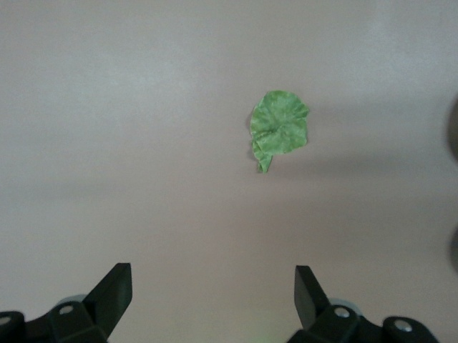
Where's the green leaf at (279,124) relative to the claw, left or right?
right

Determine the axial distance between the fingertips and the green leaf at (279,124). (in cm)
34.1

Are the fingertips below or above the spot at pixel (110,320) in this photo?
above

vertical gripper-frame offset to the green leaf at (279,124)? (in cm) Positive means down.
-12.2

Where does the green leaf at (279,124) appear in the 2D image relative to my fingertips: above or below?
above

